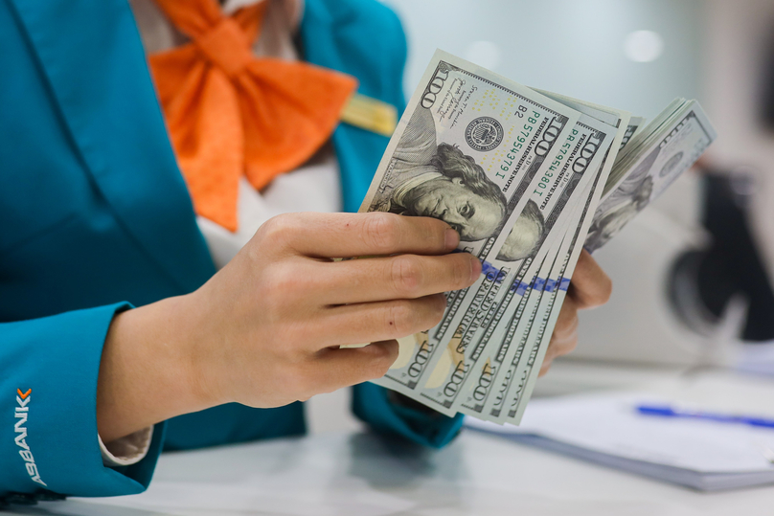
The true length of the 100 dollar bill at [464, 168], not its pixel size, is 0.140 m.
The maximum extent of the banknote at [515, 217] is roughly 0.150 m.
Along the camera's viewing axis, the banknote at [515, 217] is 0.319 m out.
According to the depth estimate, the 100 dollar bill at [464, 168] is 0.308 m from the camera.
